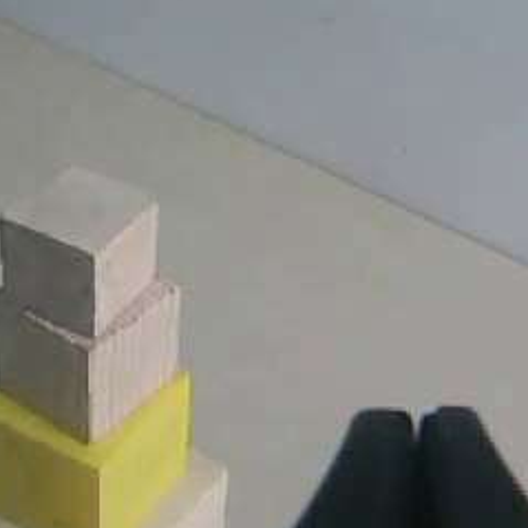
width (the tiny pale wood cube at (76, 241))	0.059 metres.
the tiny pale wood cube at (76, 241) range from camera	0.374 metres.
